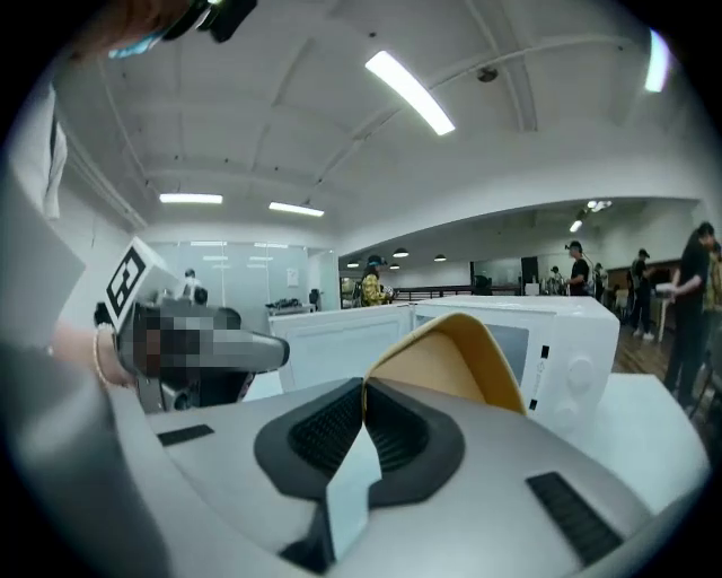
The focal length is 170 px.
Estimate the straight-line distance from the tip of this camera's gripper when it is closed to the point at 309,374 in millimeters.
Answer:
306

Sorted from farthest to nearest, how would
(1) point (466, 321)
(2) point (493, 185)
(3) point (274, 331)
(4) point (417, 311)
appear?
1. (2) point (493, 185)
2. (4) point (417, 311)
3. (3) point (274, 331)
4. (1) point (466, 321)

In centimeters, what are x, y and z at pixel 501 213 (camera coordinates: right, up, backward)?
(215.4, 121.4, -210.2)

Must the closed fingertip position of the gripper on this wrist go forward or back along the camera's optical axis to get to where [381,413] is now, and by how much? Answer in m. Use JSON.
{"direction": "back", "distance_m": 0.022}

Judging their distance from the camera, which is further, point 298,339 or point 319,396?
point 298,339

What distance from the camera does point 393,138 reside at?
8.044 feet

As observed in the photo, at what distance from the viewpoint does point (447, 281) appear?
6148 millimetres

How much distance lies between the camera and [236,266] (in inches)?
139.22

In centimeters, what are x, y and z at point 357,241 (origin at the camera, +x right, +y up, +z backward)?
(-18.3, 140.9, -463.6)

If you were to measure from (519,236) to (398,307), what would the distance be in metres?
5.906

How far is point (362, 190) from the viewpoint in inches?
164.00

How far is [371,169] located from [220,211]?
3.773 metres

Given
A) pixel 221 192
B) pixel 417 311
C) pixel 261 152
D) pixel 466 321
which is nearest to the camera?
pixel 466 321

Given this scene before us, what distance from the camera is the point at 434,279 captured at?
6.348 m

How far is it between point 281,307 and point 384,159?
151.18 inches

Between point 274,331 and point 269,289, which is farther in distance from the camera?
point 269,289

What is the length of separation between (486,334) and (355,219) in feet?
16.105

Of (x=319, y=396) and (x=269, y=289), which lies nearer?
(x=319, y=396)

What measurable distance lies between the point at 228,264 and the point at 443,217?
4756 mm

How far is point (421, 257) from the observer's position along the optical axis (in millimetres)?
6026

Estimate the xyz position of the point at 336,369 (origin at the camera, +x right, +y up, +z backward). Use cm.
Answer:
(-6.4, -18.6, -38.3)

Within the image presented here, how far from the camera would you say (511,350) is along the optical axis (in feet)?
1.355

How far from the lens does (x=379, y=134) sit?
93.85 inches

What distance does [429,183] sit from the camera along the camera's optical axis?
2829 millimetres

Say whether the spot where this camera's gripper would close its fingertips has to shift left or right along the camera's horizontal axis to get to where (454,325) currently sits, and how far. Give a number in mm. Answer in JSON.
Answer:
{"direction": "right", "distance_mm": 85}

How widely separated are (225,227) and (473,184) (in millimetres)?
5285

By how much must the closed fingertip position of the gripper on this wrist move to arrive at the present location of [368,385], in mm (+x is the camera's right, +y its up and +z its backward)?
(10, -6, 7)
